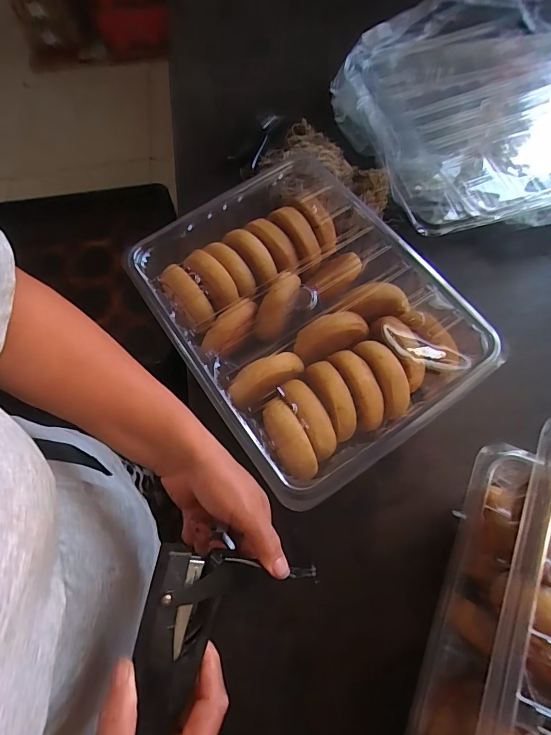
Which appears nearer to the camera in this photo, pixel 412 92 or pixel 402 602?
pixel 402 602

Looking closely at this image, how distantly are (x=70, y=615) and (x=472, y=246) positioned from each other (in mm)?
749

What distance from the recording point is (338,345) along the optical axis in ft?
1.683

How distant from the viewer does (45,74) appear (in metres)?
2.180

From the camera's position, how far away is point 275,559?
0.313m

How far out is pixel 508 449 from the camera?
40.7 cm

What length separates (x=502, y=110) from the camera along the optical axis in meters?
0.662

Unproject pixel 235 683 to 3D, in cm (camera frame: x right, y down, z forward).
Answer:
(-4.3, 34.4, 43.9)

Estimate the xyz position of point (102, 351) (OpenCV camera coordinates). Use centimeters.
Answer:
(-13.6, -1.3, 31.7)

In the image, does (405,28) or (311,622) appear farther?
(405,28)

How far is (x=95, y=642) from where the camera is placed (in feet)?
1.020

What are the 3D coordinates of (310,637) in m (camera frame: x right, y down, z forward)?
(0.040, 0.309, 0.463)

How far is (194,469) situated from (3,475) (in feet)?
0.429

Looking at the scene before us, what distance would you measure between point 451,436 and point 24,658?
49.3 cm

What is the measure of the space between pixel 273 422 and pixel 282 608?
225 millimetres

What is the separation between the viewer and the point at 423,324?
1.535 feet

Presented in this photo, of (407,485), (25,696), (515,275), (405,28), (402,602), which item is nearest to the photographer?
(25,696)

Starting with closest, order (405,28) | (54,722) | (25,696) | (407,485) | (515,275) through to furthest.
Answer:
1. (25,696)
2. (54,722)
3. (407,485)
4. (515,275)
5. (405,28)

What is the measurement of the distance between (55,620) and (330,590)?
329mm

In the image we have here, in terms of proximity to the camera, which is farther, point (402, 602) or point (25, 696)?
point (402, 602)

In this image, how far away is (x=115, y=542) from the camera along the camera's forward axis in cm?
36.2

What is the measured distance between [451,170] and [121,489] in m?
0.670

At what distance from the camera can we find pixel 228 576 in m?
0.299
